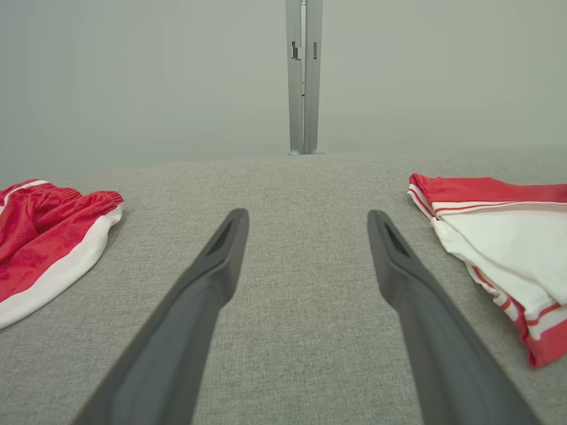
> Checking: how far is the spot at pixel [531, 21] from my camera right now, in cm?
It's roughly 64.3cm from the lens.
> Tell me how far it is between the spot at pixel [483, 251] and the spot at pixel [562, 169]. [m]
I get 0.303m.
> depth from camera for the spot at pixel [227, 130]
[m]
0.740m, roughly.
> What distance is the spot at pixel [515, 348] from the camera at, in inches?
7.2in.
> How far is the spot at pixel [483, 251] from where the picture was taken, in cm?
Approximately 23.2cm.
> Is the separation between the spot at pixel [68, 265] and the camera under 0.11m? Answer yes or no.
No
